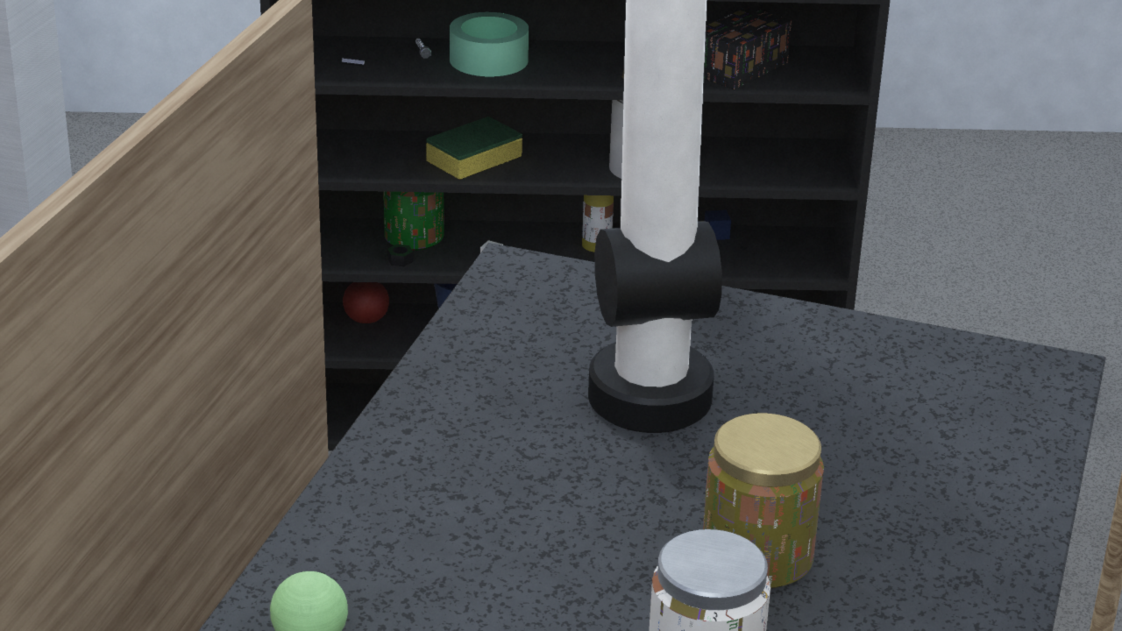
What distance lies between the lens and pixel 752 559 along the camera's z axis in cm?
145.4

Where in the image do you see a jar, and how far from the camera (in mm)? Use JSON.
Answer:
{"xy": [767, 490], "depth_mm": 1561}

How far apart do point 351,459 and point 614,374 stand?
0.783 ft

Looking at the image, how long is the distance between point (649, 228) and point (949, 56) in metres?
2.400

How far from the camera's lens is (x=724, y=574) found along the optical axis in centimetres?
143.9

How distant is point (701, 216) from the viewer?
3.063 m

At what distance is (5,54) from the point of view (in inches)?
121.03

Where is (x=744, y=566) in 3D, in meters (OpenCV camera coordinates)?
(0.127, 0.174, 1.447)

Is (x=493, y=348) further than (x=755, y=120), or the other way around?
(x=755, y=120)

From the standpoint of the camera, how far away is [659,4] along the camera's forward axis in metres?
1.630

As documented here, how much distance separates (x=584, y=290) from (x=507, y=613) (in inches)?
19.26

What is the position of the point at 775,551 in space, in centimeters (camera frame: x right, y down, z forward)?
(16.3, 18.0, 158.7)

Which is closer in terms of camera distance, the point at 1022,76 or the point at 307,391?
the point at 307,391

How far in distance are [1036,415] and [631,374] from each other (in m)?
0.361

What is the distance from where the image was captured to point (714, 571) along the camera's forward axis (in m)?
1.441

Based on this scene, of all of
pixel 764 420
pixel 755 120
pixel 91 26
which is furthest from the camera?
pixel 91 26

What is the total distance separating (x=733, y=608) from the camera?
1429 millimetres

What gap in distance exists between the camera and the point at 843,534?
1676 mm
